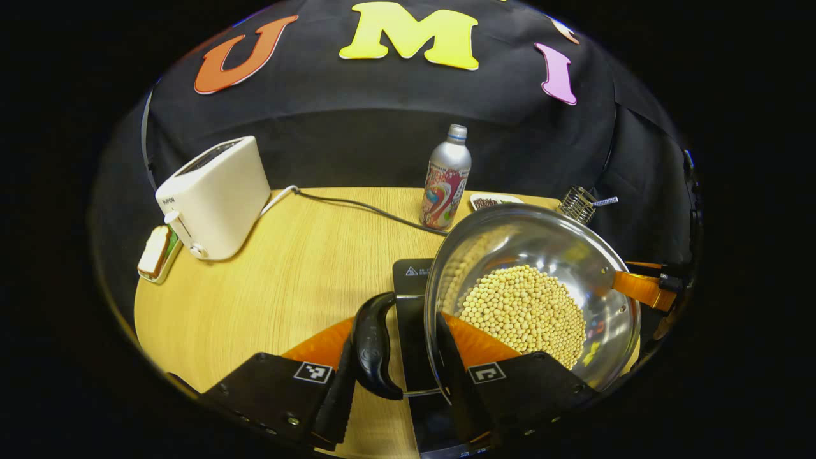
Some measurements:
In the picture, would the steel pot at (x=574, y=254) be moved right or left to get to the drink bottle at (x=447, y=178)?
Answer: left
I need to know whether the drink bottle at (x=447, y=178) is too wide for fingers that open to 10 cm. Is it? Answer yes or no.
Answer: no
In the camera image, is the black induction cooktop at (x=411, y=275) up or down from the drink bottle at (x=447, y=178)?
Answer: down
